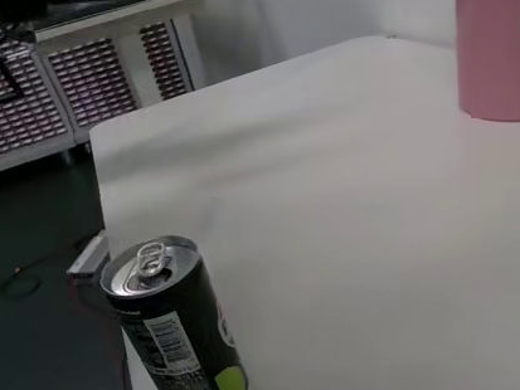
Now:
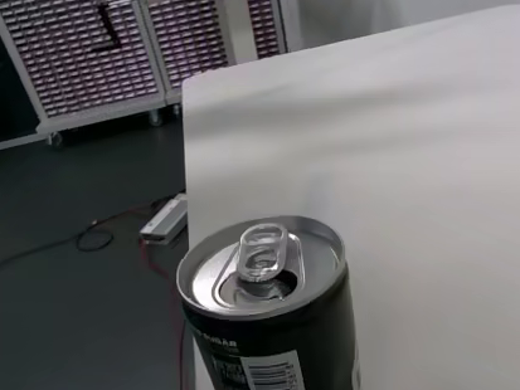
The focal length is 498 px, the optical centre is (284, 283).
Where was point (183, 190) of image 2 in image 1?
[103, 227]
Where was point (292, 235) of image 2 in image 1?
[168, 247]
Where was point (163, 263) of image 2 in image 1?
[94, 299]
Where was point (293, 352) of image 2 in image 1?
[174, 312]
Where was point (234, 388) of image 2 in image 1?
[144, 341]
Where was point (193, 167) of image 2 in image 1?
[109, 207]
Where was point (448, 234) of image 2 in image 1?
[307, 235]
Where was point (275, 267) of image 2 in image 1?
[159, 267]
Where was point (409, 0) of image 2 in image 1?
[290, 33]
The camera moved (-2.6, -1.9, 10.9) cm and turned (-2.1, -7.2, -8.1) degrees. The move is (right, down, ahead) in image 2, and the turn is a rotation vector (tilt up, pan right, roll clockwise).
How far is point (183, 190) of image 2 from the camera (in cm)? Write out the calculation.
Match in image 1: (103, 227)
Lens distortion: small
With the camera's turn undone = (103, 227) rotated by (2.1, 7.2, 8.1) degrees = (181, 191)
Shift in x = 181 − 183 = -2 px, too small to triangulate
Depth by eye ≈ 248.3 cm
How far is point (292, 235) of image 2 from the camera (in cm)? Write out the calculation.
Match in image 1: (168, 247)
Lens distortion: small
With the camera's turn undone = (168, 247) rotated by (2.1, 7.2, 8.1) degrees = (239, 218)
Shift in x = 239 − 292 = -53 px
Pixels from centre = 239 − 284 = -45 px
Depth = (focal length × move right − pixels from centre × move ahead) ÷ shift = (498 × (-2.6) − (-45) × 10.9) ÷ (-53) = (-1294.8 − (-490.5)) ÷ (-53) = -804.3 ÷ (-53) = 15.2 cm
